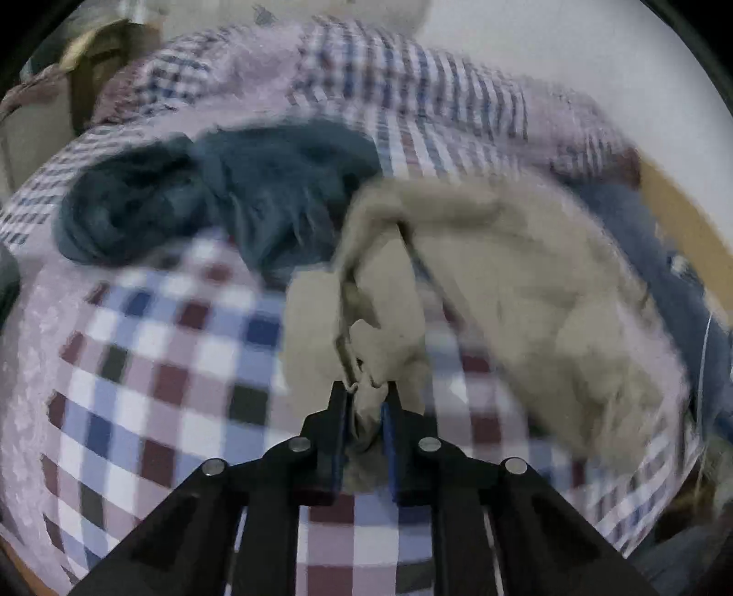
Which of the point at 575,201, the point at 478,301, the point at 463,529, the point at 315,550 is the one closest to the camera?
the point at 463,529

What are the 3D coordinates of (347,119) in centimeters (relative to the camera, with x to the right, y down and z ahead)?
(-3.0, -42.6, 49.7)

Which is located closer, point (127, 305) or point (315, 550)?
point (315, 550)

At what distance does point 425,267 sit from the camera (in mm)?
249

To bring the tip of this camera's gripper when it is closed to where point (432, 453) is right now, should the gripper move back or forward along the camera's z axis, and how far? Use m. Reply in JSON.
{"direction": "back", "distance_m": 0.058}

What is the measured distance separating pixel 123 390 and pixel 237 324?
0.093m

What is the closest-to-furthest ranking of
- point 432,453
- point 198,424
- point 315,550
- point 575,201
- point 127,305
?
1. point 432,453
2. point 315,550
3. point 198,424
4. point 127,305
5. point 575,201

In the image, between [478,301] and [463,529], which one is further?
[478,301]

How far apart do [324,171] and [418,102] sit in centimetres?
55.7

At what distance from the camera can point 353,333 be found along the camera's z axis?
13.7 centimetres

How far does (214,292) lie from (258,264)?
44 mm

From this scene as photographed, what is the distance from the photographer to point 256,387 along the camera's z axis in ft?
0.513

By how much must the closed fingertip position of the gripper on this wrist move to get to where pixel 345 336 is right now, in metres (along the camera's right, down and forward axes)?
(-0.008, -0.026, 0.008)

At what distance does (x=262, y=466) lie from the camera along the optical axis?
0.219ft

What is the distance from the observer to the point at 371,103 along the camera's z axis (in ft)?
1.843

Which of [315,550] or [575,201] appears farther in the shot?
[575,201]

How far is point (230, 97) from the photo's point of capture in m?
0.472

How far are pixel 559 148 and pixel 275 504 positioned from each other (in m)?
1.027

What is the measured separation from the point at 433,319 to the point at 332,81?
64.8 cm

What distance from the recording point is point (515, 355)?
206mm

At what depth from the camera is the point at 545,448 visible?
170 mm

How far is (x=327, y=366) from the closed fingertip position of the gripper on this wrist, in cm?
2.0

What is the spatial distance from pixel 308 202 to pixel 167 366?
0.173 meters

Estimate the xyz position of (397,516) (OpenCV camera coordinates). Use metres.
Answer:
(0.021, 0.114, 0.133)

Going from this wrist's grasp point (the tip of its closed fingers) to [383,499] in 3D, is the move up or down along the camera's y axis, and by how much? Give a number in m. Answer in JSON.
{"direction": "down", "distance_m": 0.069}

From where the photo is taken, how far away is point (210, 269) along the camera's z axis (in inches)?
7.96

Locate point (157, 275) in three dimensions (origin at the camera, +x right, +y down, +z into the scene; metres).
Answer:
(-0.162, -0.034, 0.180)
